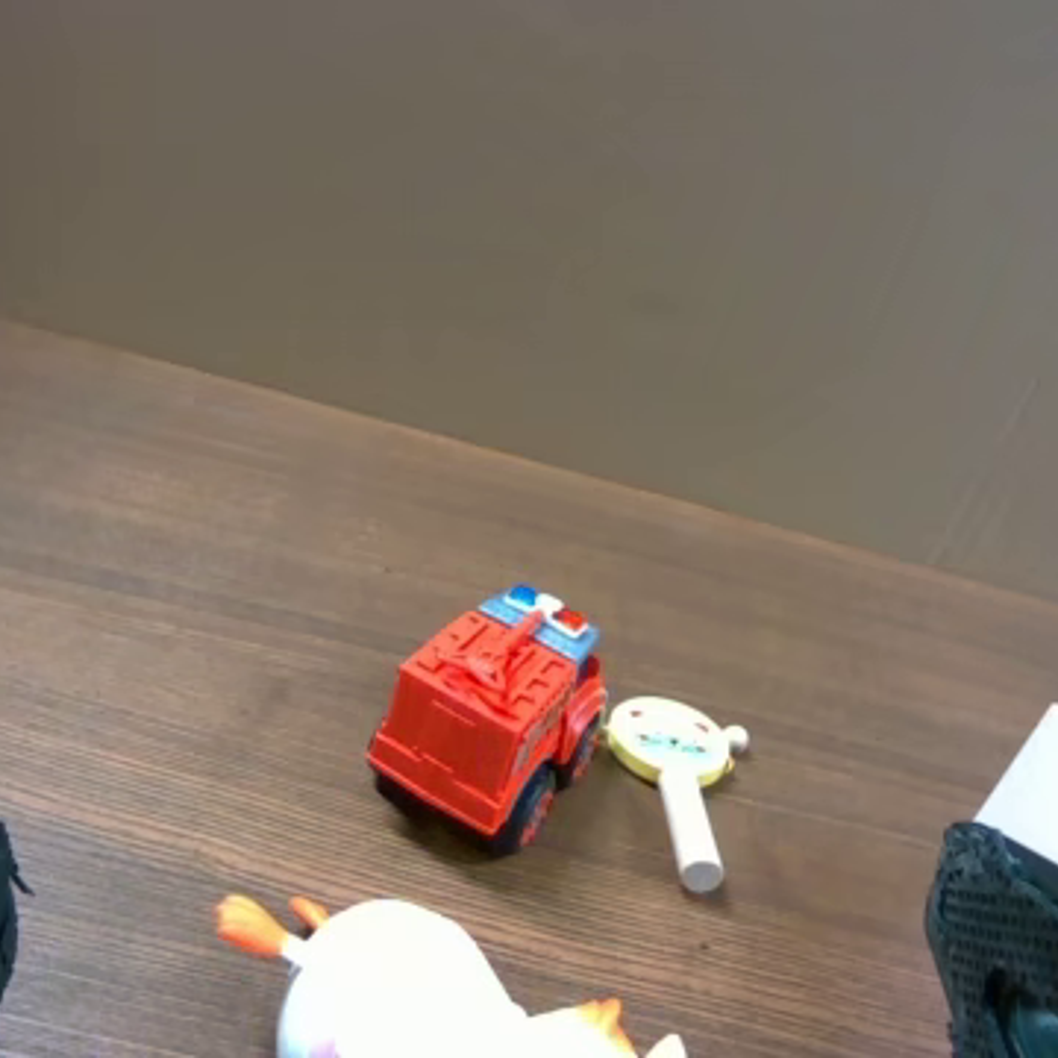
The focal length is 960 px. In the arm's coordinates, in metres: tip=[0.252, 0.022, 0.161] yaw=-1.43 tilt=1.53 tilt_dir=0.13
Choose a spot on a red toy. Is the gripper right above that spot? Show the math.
Red toy: at (498, 700)
Spot straight below the gripper: below the picture
Error right in the picture ≈ 0.034 m
Error up in the picture ≈ 0.169 m
Picture right, in the arm's axes = (cos(yaw), sin(yaw)) = (cos(-1.43), sin(-1.43)) = (0.140, -0.990)
Picture up, in the arm's axes = (-sin(yaw), cos(yaw)) = (0.990, 0.140)
Move = error right × picture right + error up × picture up = 0.034 × (0.140, -0.990) + 0.169 × (0.990, 0.140) = (0.172, -0.010) m
Goal = tip + move = (0.252, 0.022) + (0.172, -0.010) = (0.424, 0.012) m
Length of the move = √(0.172² + (-0.010)²) = 0.172 m
Lined up (within 0.02 m)? 0.172 ≥ 0.02, so no
